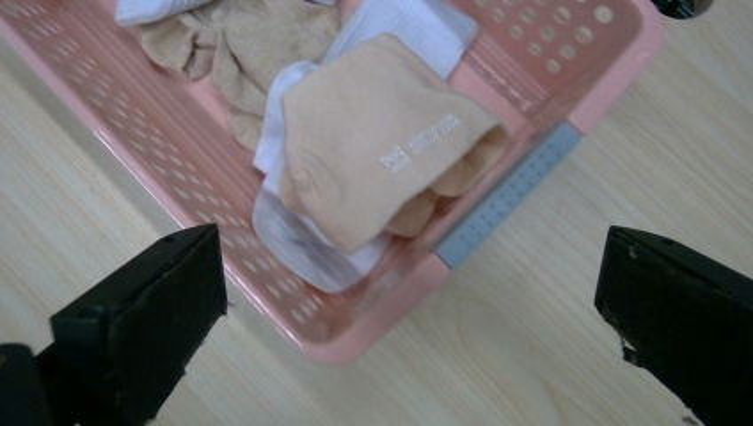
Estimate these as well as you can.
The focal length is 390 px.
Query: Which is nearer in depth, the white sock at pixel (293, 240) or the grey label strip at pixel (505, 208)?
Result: the grey label strip
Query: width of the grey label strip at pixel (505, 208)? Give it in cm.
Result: 1.2 centimeters
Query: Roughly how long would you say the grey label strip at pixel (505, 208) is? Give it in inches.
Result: 3.0 inches
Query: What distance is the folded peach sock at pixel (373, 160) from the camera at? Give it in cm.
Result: 19.9 centimeters
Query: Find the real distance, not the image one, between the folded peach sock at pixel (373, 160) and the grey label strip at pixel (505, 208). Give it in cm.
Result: 7.3 centimeters
